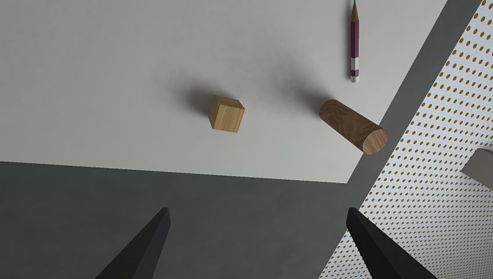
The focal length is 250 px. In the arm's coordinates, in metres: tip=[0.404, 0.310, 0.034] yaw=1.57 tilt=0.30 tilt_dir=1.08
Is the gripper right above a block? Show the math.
Block: pixel (226, 114)
Going straight down, the gripper lands at: (219, 124)
Gap right in the picture ≈ 0.008 m
Gap up in the picture ≈ 0.011 m
Picture right, in the arm's axes = (cos(yaw), sin(yaw)) = (cos(1.57), sin(1.57)) = (0.001, 1.000)
Picture up, in the arm's axes = (-sin(yaw), cos(yaw)) = (-1.000, 0.001)
Move = gap right × picture right + gap up × picture up = 0.008 × (0.001, 1.000) + 0.011 × (-1.000, 0.001) = (-0.011, 0.008) m
New position = tip + move = (0.404, 0.310) + (-0.011, 0.008) = (0.393, 0.318) m
Length of the move = √((-0.011)² + 0.008²) = 0.014 m
Lined up (within 0.02 m)? 0.014 < 0.02, so yes
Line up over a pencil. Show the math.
Pencil: pixel (354, 45)
Going straight down, the gripper lands at: (219, 124)
Gap right in the picture ≈ 0.154 m
Gap up in the picture ≈ 0.067 m
Picture right, in the arm's axes = (cos(yaw), sin(yaw)) = (cos(1.57), sin(1.57)) = (0.001, 1.000)
Picture up, in the arm's axes = (-sin(yaw), cos(yaw)) = (-1.000, 0.001)
Move = gap right × picture right + gap up × picture up = 0.154 × (0.001, 1.000) + 0.067 × (-1.000, 0.001) = (-0.067, 0.154) m
New position = tip + move = (0.404, 0.310) + (-0.067, 0.154) = (0.337, 0.464) m
Length of the move = √((-0.067)² + 0.154²) = 0.168 m
Lined up before moving (within 0.02 m)? 0.168 ≥ 0.02, so no
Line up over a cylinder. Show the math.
Cylinder: pixel (353, 127)
Going straight down, the gripper lands at: (219, 124)
Gap right in the picture ≈ 0.132 m
Gap up in the picture ≈ -0.003 m
Picture right, in the arm's axes = (cos(yaw), sin(yaw)) = (cos(1.57), sin(1.57)) = (0.001, 1.000)
Picture up, in the arm's axes = (-sin(yaw), cos(yaw)) = (-1.000, 0.001)
Move = gap right × picture right + gap up × picture up = 0.132 × (0.001, 1.000) + (-0.003) × (-1.000, 0.001) = (0.003, 0.132) m
New position = tip + move = (0.404, 0.310) + (0.003, 0.132) = (0.407, 0.442) m
Length of the move = √(0.003² + 0.132²) = 0.132 m
Lined up before moving (within 0.02 m)? 0.132 ≥ 0.02, so no
